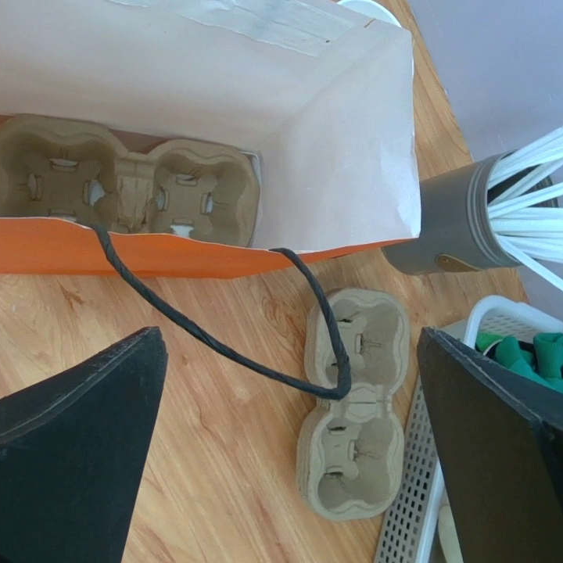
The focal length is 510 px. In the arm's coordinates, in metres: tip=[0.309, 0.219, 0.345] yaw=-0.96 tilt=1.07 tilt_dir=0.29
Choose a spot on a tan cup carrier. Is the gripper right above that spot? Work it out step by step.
Tan cup carrier: pixel (118, 185)
Going straight down, the gripper lands at: (108, 335)
Gap right in the picture ≈ -0.006 m
Gap up in the picture ≈ 0.117 m
Picture right, in the arm's axes = (cos(yaw), sin(yaw)) = (cos(-0.96), sin(-0.96)) = (0.574, -0.819)
Picture up, in the arm's axes = (-sin(yaw), cos(yaw)) = (0.819, 0.574)
Move = gap right × picture right + gap up × picture up = -0.006 × (0.574, -0.819) + 0.117 × (0.819, 0.574) = (0.092, 0.072) m
New position = tip + move = (0.309, 0.219) + (0.092, 0.072) = (0.401, 0.291) m
Length of the move = √(0.092² + 0.072²) = 0.117 m
Lined up (within 0.02 m)? 0.117 ≥ 0.02, so no
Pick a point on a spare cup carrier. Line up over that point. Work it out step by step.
Spare cup carrier: pixel (353, 422)
Going straight down, the gripper lands at: (108, 335)
Gap right in the picture ≈ 0.229 m
Gap up in the picture ≈ -0.087 m
Picture right, in the arm's axes = (cos(yaw), sin(yaw)) = (cos(-0.96), sin(-0.96)) = (0.574, -0.819)
Picture up, in the arm's axes = (-sin(yaw), cos(yaw)) = (0.819, 0.574)
Move = gap right × picture right + gap up × picture up = 0.229 × (0.574, -0.819) + (-0.087) × (0.819, 0.574) = (0.060, -0.237) m
New position = tip + move = (0.309, 0.219) + (0.060, -0.237) = (0.369, -0.018) m
Length of the move = √(0.060² + (-0.237)²) = 0.244 m
Lined up to begin with (within 0.02 m)? 0.244 ≥ 0.02, so no
